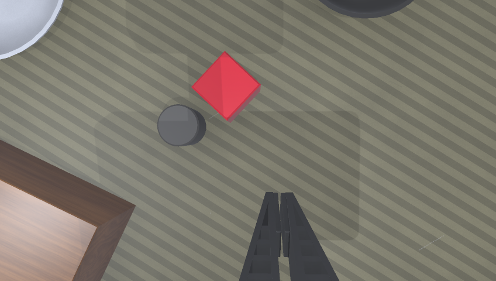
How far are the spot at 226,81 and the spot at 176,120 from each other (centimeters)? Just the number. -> 4.2
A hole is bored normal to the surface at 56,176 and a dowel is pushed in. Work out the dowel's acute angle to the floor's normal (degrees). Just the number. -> 90
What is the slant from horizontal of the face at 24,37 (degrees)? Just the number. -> 35
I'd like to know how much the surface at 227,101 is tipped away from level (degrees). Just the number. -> 0
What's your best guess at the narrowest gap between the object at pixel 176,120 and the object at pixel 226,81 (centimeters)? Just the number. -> 1.0
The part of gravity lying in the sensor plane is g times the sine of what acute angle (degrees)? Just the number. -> 1
